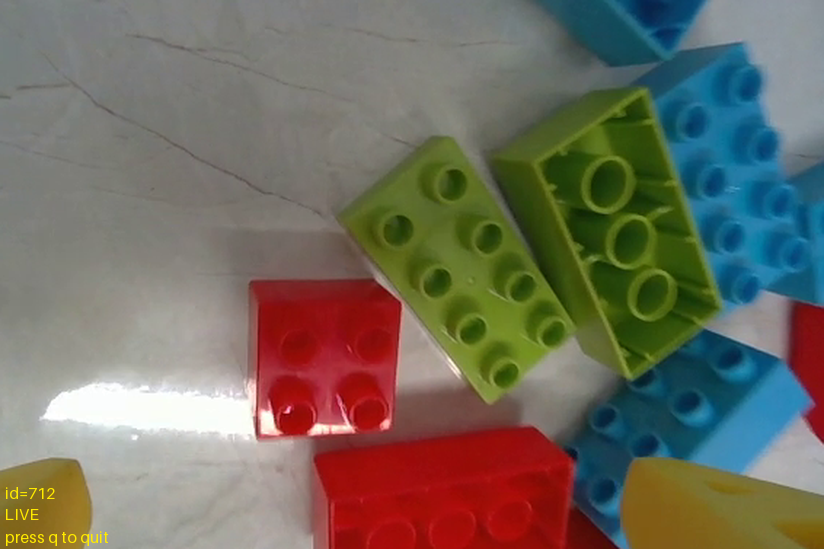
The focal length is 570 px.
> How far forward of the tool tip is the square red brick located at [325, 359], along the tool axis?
0.035 m
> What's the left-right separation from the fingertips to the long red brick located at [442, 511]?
right 0.022 m
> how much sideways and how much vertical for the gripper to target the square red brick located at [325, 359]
left 0.006 m / up 0.001 m
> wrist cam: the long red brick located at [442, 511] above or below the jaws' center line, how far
down 0.041 m
